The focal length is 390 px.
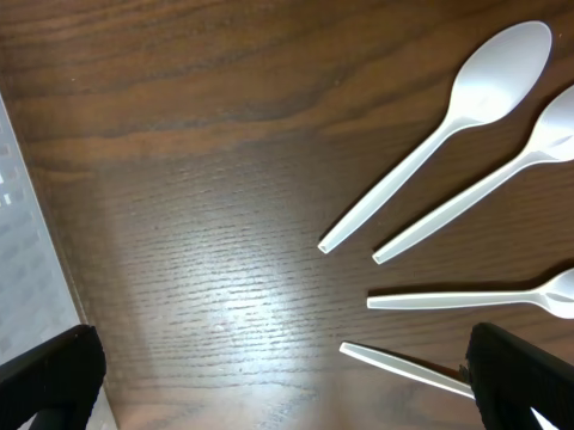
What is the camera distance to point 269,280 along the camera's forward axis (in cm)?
25.1

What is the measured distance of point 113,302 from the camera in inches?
10.27

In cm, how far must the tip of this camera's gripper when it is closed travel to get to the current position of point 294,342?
17.8

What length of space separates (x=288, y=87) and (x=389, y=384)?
0.210 meters

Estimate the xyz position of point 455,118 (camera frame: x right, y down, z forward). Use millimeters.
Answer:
(92, -53, 214)

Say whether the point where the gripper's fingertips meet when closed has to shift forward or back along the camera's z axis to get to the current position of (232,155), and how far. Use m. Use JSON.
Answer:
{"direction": "forward", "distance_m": 0.132}

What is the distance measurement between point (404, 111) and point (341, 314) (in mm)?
133

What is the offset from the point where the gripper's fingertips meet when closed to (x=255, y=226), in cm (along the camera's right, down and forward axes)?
(-1.7, -2.7, 14.5)

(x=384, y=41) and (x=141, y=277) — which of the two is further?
(x=141, y=277)

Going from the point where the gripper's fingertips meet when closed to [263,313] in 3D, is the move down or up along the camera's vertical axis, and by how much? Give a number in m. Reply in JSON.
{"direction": "down", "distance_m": 0.031}

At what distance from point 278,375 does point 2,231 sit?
7.64 inches

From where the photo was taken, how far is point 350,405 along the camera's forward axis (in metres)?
0.280

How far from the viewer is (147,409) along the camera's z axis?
28.9 cm

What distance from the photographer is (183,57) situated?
0.691ft

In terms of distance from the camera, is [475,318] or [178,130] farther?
[475,318]

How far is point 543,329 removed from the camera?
0.254 metres

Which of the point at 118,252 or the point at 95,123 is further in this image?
the point at 118,252

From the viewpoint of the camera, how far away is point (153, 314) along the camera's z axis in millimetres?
263

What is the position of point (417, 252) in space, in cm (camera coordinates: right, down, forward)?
(8.0, 2.3, 24.1)

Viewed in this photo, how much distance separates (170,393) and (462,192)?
243mm

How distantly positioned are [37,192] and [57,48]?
8.8cm

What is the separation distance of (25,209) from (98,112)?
0.241 ft

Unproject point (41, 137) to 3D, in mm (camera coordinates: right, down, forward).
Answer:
(-147, -46, 227)

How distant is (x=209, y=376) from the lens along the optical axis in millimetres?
277

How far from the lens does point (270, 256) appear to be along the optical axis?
24.6 centimetres
